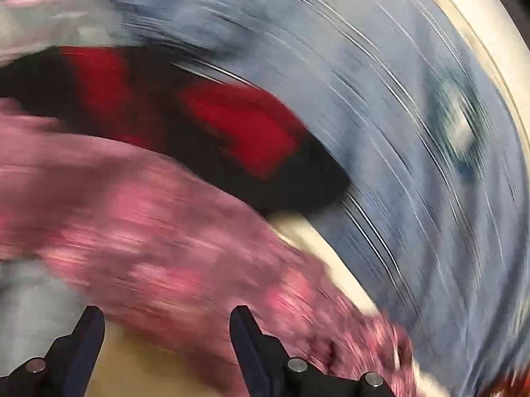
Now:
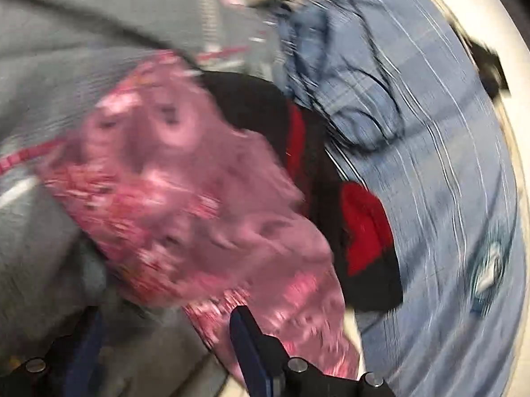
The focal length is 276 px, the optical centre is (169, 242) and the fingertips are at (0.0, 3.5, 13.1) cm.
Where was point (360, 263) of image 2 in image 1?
[263, 160]
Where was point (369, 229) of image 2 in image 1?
[262, 122]
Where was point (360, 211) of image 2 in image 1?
[237, 108]
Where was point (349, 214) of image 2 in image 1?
[213, 116]
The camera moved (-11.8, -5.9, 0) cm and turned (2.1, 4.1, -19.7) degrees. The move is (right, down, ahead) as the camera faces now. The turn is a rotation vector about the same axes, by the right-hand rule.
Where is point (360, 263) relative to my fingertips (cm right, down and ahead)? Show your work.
Match in image 1: (263, 160)
Lens distortion: too large to triangulate
Depth ≈ 25.0 cm
Right of the camera ≈ 21.2 cm
Down from the camera ≈ 2.3 cm
From the fingertips = (right, down, depth) - fingertips = (21.2, 2.3, 25.0) - (0.0, 3.5, 13.1) = (21.2, -1.2, 11.9) cm
If I closed now, would that point be between the fingertips? no
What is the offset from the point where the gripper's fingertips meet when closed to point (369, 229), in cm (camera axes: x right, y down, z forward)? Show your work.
Match in image 1: (262, 122)
Lens distortion: too large to triangulate
Depth ≈ 25.0 cm
Right of the camera ≈ 22.5 cm
Down from the camera ≈ -1.5 cm
From the fingertips = (right, down, depth) - fingertips = (22.5, -1.5, 25.0) - (0.0, 3.5, 13.1) = (22.5, -5.0, 11.9) cm
If I closed now, would that point be between the fingertips? no
